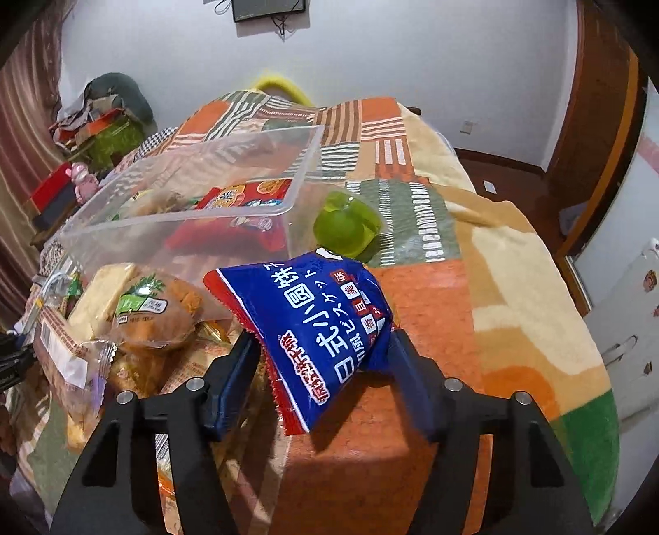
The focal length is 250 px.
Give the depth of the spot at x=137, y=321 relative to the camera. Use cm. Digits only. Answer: 9.5
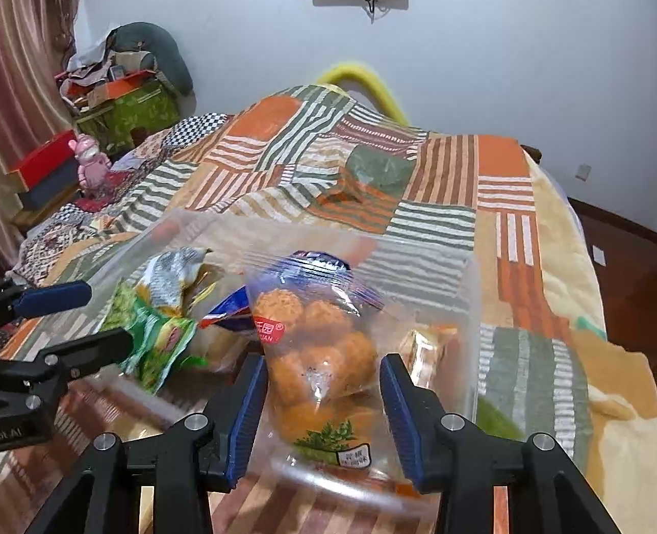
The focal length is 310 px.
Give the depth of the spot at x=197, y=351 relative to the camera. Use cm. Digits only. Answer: 16.1
